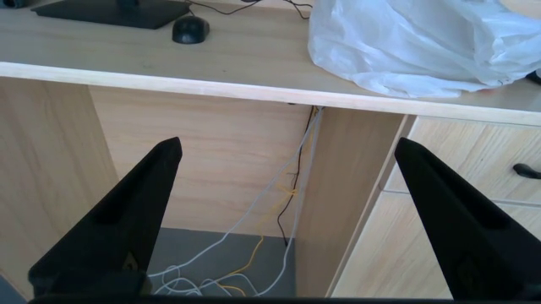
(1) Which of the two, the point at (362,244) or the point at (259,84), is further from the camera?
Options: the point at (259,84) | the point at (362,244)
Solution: the point at (362,244)
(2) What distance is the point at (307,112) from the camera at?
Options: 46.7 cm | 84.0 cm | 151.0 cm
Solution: 84.0 cm
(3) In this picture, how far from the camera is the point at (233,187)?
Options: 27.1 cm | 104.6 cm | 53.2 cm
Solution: 104.6 cm
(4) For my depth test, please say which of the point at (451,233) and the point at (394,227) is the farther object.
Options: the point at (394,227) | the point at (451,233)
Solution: the point at (394,227)
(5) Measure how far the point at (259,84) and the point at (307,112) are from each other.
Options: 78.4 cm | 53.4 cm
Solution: 53.4 cm
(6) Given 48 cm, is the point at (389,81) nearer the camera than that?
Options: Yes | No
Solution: Yes
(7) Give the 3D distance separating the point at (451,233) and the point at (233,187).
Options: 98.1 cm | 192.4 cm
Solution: 98.1 cm
